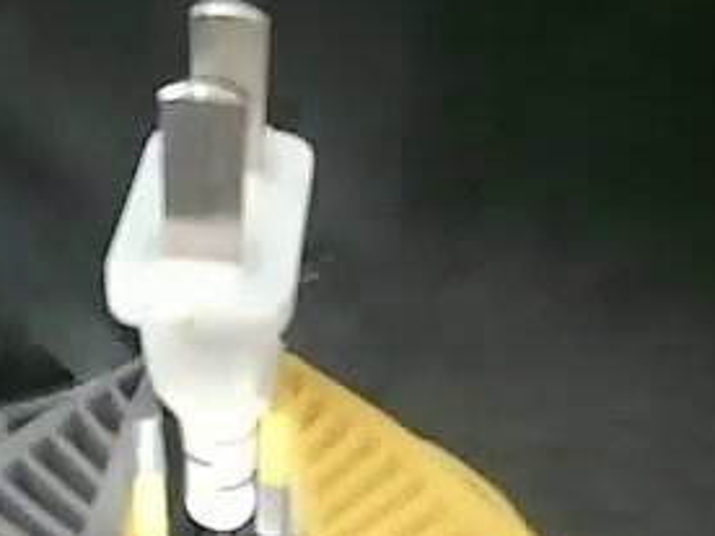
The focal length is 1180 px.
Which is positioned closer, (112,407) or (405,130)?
(112,407)

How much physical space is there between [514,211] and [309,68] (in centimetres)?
3.1

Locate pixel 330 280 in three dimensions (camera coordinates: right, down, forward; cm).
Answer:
(-0.3, 0.2, 14.9)

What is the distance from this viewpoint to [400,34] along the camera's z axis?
0.136 meters

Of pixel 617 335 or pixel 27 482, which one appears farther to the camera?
pixel 617 335

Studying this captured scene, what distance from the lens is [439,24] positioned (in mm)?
135

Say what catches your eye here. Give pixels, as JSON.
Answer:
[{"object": "white two-prong plug", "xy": [205, 249]}]

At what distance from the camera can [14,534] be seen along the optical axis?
9.5 cm

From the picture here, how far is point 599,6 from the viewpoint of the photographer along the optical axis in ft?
0.444

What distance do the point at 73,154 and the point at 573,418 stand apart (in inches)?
2.89

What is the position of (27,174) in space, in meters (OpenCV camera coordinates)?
(-0.040, -0.011, 0.141)

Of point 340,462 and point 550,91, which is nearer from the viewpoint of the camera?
point 340,462

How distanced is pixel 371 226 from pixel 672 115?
0.037 meters

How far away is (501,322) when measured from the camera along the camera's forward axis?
0.153 metres

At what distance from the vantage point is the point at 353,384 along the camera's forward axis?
6.14 inches

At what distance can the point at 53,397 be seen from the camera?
6.09 inches

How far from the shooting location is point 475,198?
0.145m
